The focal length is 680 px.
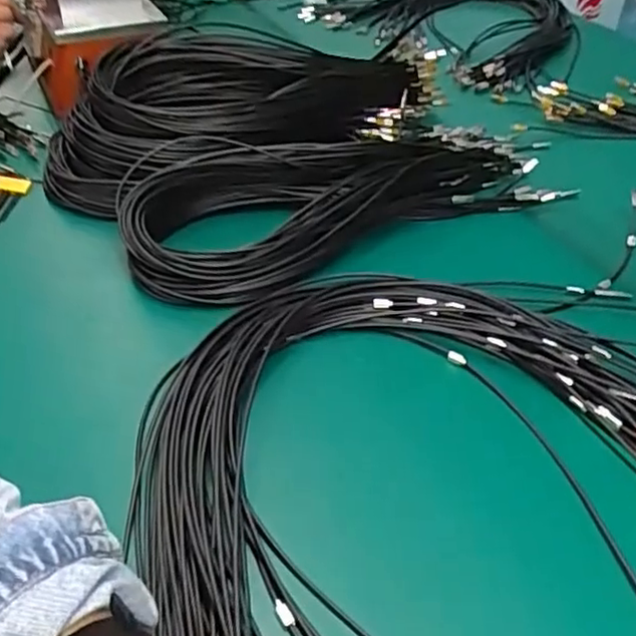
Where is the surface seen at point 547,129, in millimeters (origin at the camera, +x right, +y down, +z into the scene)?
(329, -270, 970)

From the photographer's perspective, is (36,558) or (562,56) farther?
(562,56)

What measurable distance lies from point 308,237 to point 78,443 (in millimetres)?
418

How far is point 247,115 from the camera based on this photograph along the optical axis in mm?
794

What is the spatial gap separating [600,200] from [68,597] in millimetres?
729

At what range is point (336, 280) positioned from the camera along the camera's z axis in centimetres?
66.3

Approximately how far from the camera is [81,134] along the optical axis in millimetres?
799

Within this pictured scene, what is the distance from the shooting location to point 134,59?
86.1 centimetres

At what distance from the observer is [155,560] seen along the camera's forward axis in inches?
17.17

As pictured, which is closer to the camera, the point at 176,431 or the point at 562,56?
the point at 176,431

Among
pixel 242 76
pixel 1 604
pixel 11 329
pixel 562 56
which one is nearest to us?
pixel 1 604

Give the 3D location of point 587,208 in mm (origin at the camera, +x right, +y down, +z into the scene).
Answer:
(322, -131, 808)

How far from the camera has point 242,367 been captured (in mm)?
554

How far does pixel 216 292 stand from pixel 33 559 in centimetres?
34.1

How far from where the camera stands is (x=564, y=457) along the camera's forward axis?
0.527m

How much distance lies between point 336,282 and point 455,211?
0.678 ft

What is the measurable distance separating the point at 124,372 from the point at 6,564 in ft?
1.516

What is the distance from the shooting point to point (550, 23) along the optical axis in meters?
1.269

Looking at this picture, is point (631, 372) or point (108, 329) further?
point (108, 329)

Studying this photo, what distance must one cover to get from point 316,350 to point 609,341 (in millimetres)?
260

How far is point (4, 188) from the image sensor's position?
79.6 cm

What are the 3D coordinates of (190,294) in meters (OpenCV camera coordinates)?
(-0.122, -0.022, 0.643)

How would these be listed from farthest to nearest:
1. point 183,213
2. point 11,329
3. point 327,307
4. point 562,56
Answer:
1. point 562,56
2. point 11,329
3. point 183,213
4. point 327,307
